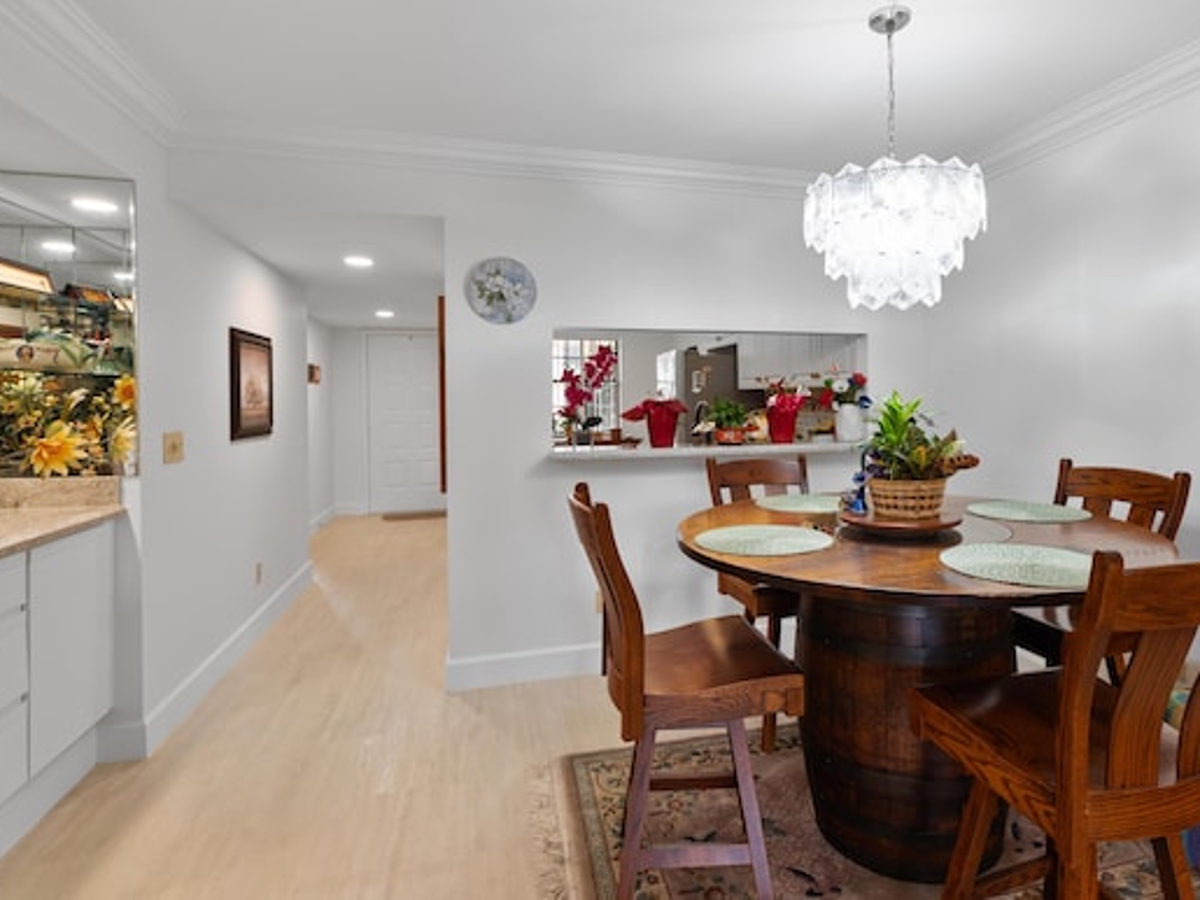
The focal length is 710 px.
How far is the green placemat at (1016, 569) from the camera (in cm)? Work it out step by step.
Edge pixels: (940, 554), (1091, 573)
Actual span ≈ 34.4 cm
Span in pixels = sqrt((1091 - 940)^2 + (573 - 554)^2) = 152 px
Distance from the camera = focal length * actual span / span in pixels = 710 * 34.4 / 152 = 160.7 cm
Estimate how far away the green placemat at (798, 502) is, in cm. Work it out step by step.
Edge pixels: (755, 501), (841, 505)
Actual span ≈ 29.3 cm
Span in pixels = sqrt((841 - 755)^2 + (505 - 501)^2) = 86 px
Distance from the camera = focal length * actual span / span in pixels = 710 * 29.3 / 86 = 241.9 cm
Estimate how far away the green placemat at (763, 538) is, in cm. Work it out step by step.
Edge pixels: (693, 540), (833, 540)
Actual span ≈ 37.1 cm
Span in pixels = 833 - 693 = 140 px
Distance from the camera = focal length * actual span / span in pixels = 710 * 37.1 / 140 = 188.2 cm
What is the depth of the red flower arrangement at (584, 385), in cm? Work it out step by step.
Edge pixels: (599, 345), (572, 439)
Actual span ≈ 43.9 cm
Span in pixels = sqrt((599 - 572)^2 + (439 - 345)^2) = 98 px
Distance from the camera = focal length * actual span / span in pixels = 710 * 43.9 / 98 = 318.1 cm
